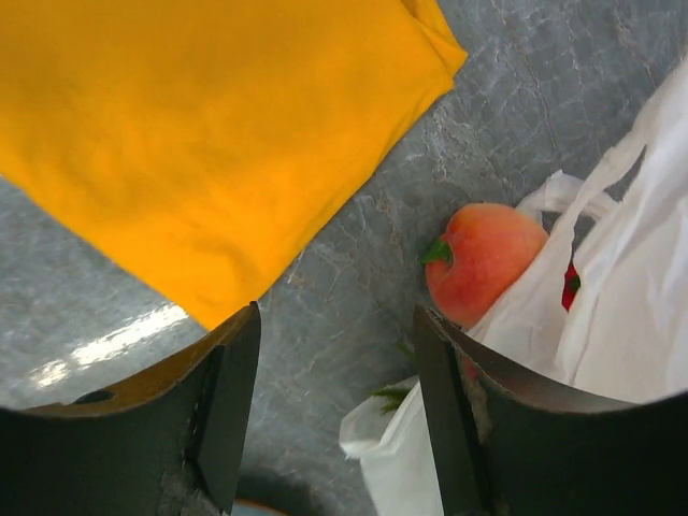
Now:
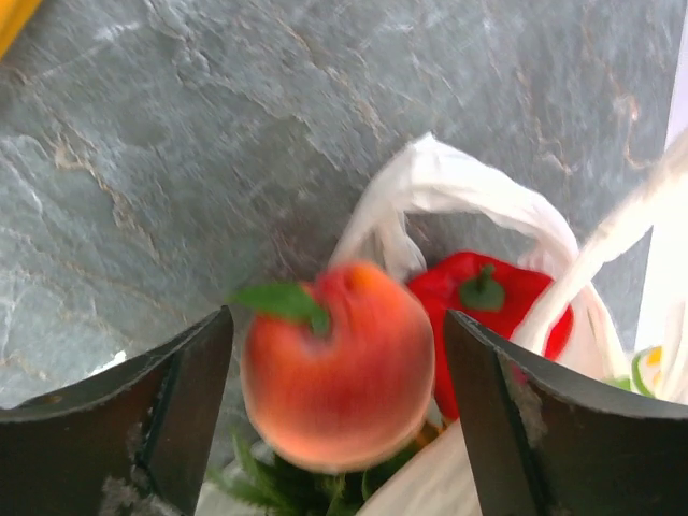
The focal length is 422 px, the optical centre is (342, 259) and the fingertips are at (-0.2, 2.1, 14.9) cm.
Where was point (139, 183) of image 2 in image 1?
[405, 223]
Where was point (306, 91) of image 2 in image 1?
[490, 188]
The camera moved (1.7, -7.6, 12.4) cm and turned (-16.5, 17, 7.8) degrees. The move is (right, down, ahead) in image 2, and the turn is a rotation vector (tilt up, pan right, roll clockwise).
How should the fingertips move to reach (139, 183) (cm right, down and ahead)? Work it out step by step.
In image 1: (405, 223)
Lens distortion: small
Corrected for the turn = (405, 223) rotated by (16.5, -17, -7.8) degrees = (264, 93)
Parallax in x = 264 - 139 = 125 px
Pixels from centre = 264 - 342 = -78 px
Depth = (focal length × move right - pixels from centre × move ahead) / parallax = (422 × 1.7 - (-78) × 12.4) / 125 = (717.4 - (-967.2)) / 125 = 1684.6 / 125 = 13.5 cm
Right of the camera = (x - centre x) × depth / focal length = (139 - 342) × 13.5 / 422 = -6.5 cm
Down from the camera = (y - centre y) × depth / focal length = (183 - 259) × 13.5 / 422 = -2.4 cm
Offset = (right, down, depth) - fingertips = (-6.5, -2.4, 13.5) - (-0.2, 2.1, 14.9) = (-6.3, -4.5, -1.4) cm
Would closing now pinch that exact spot? no
